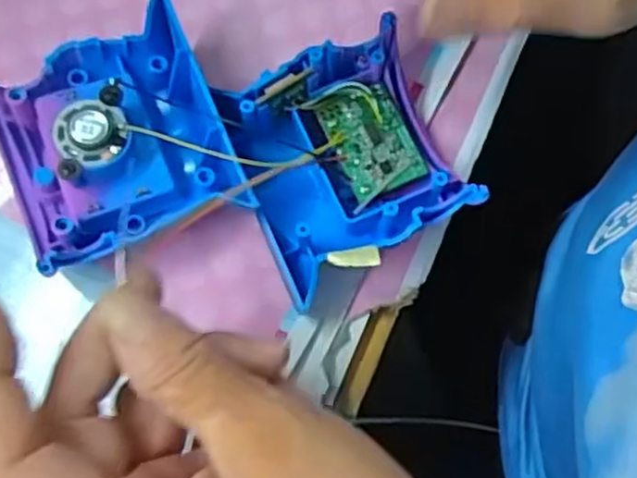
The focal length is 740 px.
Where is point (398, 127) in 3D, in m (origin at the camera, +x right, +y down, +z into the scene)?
(0.032, -0.044, 0.291)

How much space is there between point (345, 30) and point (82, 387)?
7.50 inches

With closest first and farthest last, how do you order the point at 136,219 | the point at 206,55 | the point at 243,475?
1. the point at 243,475
2. the point at 136,219
3. the point at 206,55

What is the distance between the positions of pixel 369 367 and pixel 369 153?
8.5 cm

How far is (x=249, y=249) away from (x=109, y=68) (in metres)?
0.091

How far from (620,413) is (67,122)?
21.8cm

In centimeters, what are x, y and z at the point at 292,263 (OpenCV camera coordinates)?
(-1.0, 0.9, 28.0)

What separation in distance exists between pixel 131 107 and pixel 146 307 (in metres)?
0.101

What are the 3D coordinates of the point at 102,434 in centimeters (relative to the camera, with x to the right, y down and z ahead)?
(-6.1, 5.5, 21.1)

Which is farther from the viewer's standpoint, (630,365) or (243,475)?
(630,365)

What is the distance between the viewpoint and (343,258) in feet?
0.855

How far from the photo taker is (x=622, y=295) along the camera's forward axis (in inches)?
11.32

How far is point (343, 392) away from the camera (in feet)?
0.954

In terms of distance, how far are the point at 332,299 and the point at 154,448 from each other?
0.312ft

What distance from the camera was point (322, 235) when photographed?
0.948 ft

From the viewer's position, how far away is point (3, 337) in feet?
0.648

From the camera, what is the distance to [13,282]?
11.79 inches

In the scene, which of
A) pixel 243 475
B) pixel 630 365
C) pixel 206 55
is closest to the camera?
pixel 243 475

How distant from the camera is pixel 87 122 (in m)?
0.268

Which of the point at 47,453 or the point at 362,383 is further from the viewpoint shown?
the point at 362,383

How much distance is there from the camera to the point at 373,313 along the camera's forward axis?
29.7 cm

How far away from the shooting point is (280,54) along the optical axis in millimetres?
325

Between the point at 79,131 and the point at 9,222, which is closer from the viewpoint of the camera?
the point at 79,131
